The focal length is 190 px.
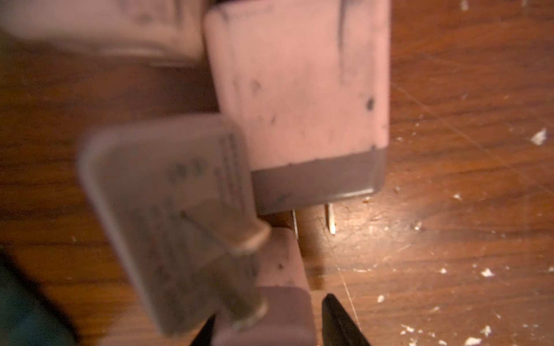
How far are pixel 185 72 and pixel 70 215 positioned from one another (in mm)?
75

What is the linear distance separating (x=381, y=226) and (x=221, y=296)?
0.07 m

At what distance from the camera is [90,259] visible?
3.51 inches

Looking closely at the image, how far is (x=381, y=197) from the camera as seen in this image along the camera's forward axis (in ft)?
0.27

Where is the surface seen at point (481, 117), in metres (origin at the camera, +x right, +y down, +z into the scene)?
(0.077, -0.022, 0.073)

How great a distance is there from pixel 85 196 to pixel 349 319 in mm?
115

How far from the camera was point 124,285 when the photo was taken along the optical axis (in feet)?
0.31

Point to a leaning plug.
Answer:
(168, 215)

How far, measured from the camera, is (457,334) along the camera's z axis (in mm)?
124

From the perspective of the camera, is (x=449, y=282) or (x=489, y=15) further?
(x=449, y=282)

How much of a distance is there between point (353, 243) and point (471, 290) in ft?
0.27

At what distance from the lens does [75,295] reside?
0.314ft

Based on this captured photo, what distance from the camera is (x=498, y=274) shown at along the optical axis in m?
0.11

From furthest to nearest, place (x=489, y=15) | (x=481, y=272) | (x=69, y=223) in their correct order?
1. (x=481, y=272)
2. (x=69, y=223)
3. (x=489, y=15)

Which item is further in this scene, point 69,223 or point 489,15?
point 69,223

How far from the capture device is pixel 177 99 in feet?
0.22

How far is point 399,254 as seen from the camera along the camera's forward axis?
9.6cm

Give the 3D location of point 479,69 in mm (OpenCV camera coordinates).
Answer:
(70, -36, 67)
